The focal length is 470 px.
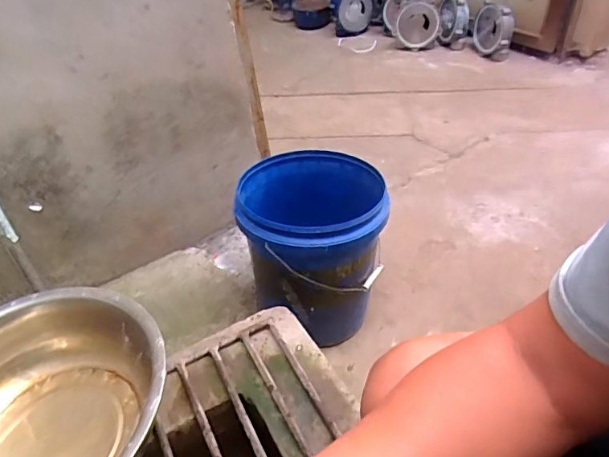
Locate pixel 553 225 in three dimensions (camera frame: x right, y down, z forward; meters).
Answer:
(0.689, -0.009, 1.280)

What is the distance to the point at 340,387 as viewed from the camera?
0.708 m

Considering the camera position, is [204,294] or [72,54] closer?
[72,54]

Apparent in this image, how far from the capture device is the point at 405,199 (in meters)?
1.435

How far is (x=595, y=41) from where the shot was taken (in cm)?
199.1

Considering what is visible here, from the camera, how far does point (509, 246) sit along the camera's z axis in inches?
48.60

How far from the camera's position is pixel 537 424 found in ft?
1.058

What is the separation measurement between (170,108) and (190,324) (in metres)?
0.468

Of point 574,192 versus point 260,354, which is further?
point 574,192

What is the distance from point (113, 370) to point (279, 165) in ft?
1.715

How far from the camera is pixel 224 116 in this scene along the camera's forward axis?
111.7 centimetres

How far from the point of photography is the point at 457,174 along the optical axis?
148.7 cm

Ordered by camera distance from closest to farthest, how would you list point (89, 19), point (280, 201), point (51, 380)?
point (51, 380)
point (89, 19)
point (280, 201)

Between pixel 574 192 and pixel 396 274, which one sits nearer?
pixel 396 274

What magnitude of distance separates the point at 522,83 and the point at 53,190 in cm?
185.3

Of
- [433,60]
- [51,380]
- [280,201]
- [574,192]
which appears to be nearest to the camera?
[51,380]

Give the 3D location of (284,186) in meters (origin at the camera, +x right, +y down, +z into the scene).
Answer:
(-0.046, -0.094, 1.055)

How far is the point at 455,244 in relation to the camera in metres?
1.250

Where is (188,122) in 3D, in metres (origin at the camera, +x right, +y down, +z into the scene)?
(-0.262, -0.239, 1.068)

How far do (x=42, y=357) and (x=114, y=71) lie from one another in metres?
0.539

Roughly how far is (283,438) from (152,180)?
0.677m

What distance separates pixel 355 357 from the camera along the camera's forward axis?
1003 millimetres

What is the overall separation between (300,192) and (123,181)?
0.397 meters
